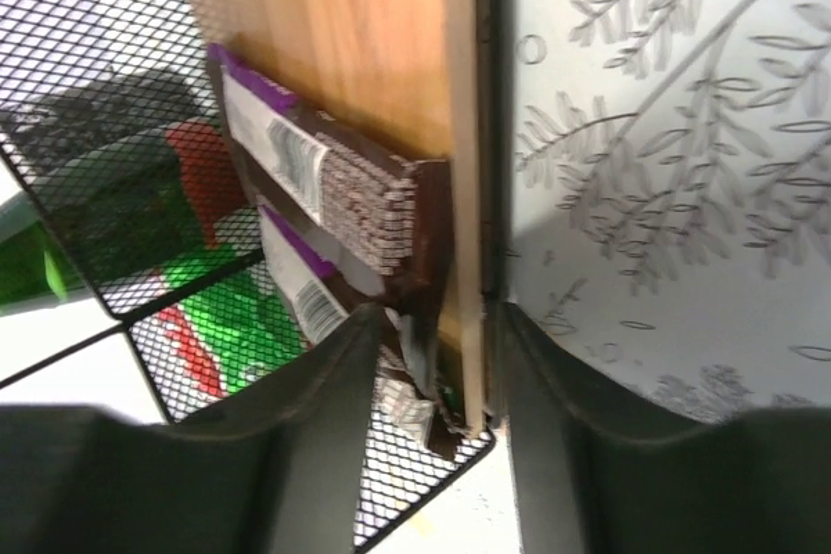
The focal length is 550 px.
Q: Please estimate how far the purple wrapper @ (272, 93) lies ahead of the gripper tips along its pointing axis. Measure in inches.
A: About 2.2 in, forward only.
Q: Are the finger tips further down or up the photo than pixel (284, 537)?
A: In the photo, the finger tips appear further up.
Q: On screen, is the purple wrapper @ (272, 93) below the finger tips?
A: No.
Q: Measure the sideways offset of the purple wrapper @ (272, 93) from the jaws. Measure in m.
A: 0.049 m left, more or less.
